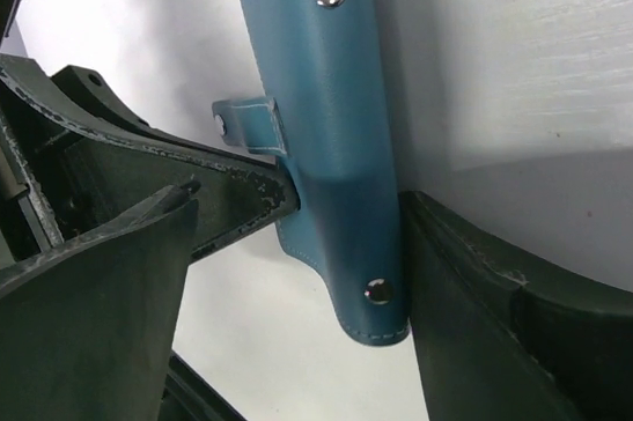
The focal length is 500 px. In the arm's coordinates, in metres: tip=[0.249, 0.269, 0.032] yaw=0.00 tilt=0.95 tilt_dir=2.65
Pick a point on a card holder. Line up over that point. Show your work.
Card holder: at (325, 86)
Going straight down, the gripper lands at: (364, 171)
Offset right in the image ≈ 0.012 m (measured in the arm's xy plane; from this camera angle, the point appears left of the landing spot)
Offset up in the image ≈ 0.040 m
Image right, in the arm's axes = (cos(yaw), sin(yaw)) = (cos(0.00), sin(0.00)) = (1.000, 0.000)
Image up, in the arm's axes = (-sin(yaw), cos(yaw)) = (0.000, 1.000)
Move = offset right × image right + offset up × image up = 0.012 × (1.000, 0.000) + 0.040 × (0.000, 1.000) = (0.012, 0.040) m
Target = tip + move = (0.249, 0.269) + (0.012, 0.040) = (0.261, 0.309) m
Distance to move = √(0.012² + 0.040²) = 0.042 m
Lined up already (within 0.02 m)? 0.042 ≥ 0.02, so no
